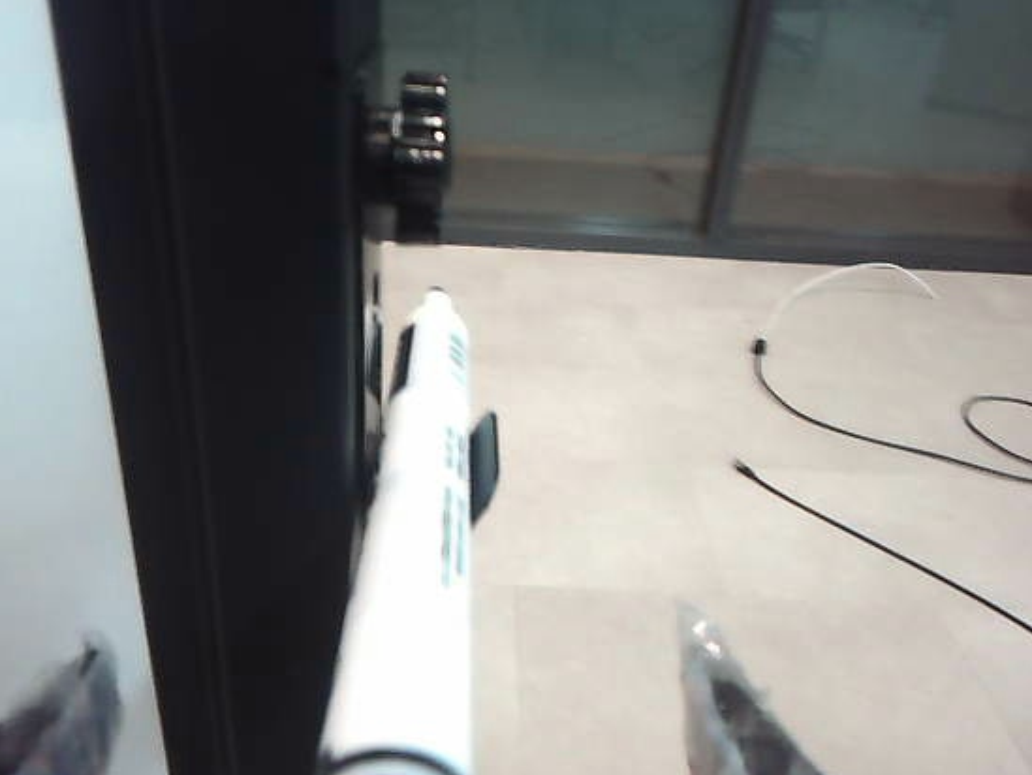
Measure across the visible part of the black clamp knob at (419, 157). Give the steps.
Real size ≈ 1.0 cm
Opposite edges: (367, 157), (450, 157)
Apparent size = 450 - 367 = 83 px
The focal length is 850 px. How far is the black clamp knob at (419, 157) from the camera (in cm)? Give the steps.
Distance from the camera = focal length · real size / apparent size = 850 · 1.0 / 83 = 10.2 cm
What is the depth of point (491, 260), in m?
2.157
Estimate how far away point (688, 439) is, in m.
1.562
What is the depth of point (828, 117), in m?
2.091
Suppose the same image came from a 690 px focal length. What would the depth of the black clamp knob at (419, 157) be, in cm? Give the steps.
Distance from the camera = focal length · real size / apparent size = 690 · 1.0 / 83 = 8.3 cm
